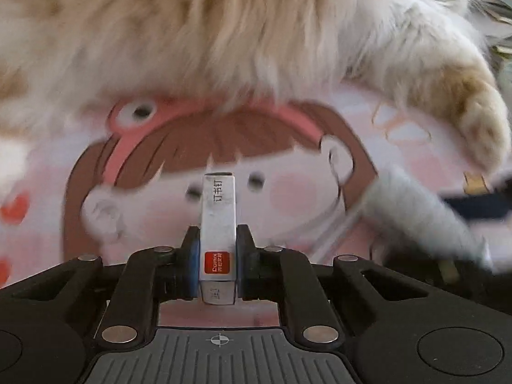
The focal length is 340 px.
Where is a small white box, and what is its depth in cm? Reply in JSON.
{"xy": [218, 187], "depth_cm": 14.8}
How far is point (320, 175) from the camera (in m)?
0.20
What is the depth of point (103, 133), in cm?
23.0
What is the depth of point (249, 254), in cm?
10.4
